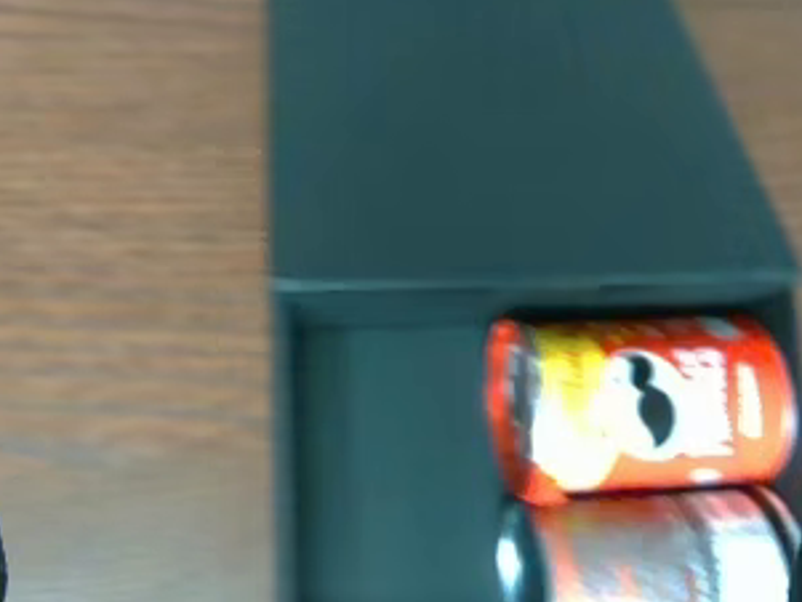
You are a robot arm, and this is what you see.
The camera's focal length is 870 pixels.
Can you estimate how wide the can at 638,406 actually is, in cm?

6.3 centimetres

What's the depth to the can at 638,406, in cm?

31.7 centimetres

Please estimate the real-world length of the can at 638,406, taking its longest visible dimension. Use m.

0.120 metres

